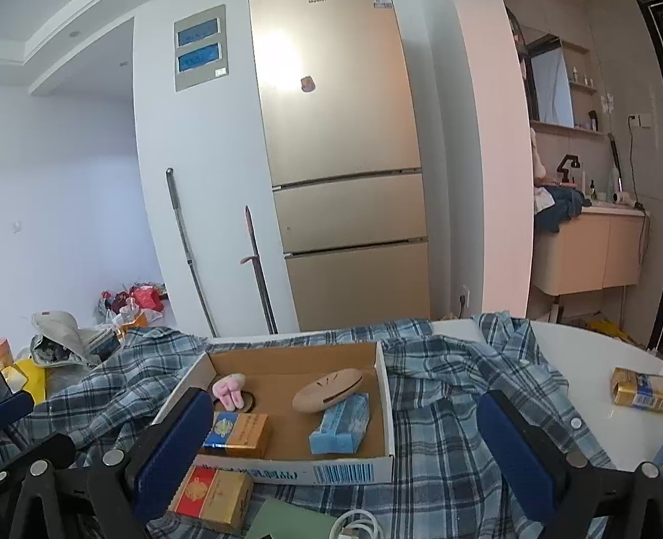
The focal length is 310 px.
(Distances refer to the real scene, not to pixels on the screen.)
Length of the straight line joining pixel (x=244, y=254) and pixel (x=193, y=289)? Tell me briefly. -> Close to 16.4 inches.
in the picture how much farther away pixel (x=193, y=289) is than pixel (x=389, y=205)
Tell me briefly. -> Around 28.0 inches deeper.
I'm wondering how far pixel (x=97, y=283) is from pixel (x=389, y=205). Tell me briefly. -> roughly 114.1 inches
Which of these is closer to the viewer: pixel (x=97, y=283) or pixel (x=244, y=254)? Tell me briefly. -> pixel (x=244, y=254)
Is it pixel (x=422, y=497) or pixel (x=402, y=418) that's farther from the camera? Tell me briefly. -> Pixel (x=402, y=418) lies farther out.
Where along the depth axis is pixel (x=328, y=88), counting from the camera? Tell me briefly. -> The camera is 37.4 inches from pixel (x=328, y=88).
